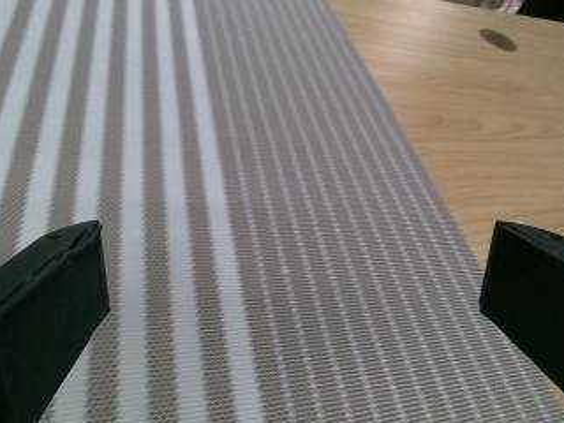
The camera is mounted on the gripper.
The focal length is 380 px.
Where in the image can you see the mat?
(238, 203)

